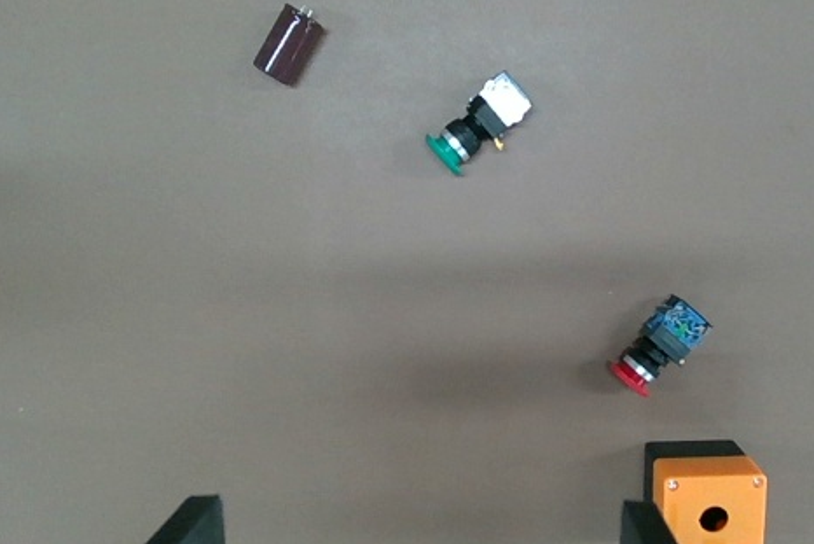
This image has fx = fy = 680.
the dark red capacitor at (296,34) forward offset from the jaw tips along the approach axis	34.9 centimeters.
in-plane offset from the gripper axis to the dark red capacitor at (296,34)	Left: 11.4 centimeters, up: 19.0 centimeters.
